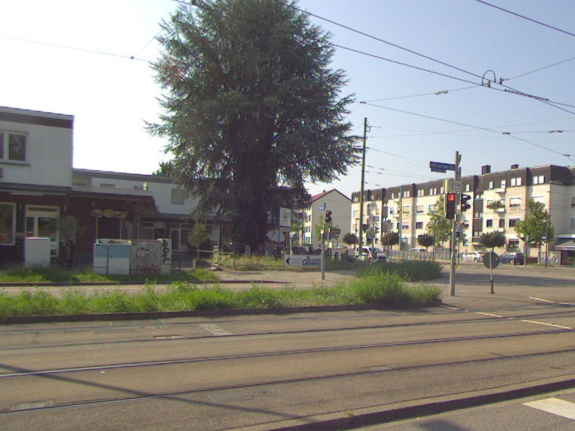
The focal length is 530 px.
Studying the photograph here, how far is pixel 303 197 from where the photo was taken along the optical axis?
124 feet

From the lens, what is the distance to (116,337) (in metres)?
8.30

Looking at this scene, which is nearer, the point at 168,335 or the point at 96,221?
the point at 168,335

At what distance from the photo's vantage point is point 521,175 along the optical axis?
70195mm

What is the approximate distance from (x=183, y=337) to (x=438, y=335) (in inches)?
169

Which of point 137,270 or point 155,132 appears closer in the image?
point 137,270

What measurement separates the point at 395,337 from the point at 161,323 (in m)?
4.19

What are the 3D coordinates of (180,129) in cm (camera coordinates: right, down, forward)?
(-685, -531, 3531)

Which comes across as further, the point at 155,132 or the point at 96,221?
the point at 155,132

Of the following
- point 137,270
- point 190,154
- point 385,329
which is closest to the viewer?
point 385,329

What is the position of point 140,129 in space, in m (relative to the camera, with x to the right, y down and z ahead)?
(-10.17, -5.73, 38.44)

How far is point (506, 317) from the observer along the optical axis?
36.6 ft

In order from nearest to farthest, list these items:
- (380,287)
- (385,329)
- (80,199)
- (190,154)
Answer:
(385,329)
(380,287)
(80,199)
(190,154)

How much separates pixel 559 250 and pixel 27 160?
187ft

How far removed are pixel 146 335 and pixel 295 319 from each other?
3.06 m

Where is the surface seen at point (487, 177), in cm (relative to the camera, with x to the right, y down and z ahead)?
(2982, -546, 7646)

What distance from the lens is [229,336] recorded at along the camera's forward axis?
8.43 m

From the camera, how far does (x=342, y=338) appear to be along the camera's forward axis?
27.9 ft

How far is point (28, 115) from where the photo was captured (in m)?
25.7

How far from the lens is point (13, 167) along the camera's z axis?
25386 mm

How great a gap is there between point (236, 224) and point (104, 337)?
91.6 ft

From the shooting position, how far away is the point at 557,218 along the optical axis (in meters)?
67.8

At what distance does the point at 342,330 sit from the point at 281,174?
26.0m
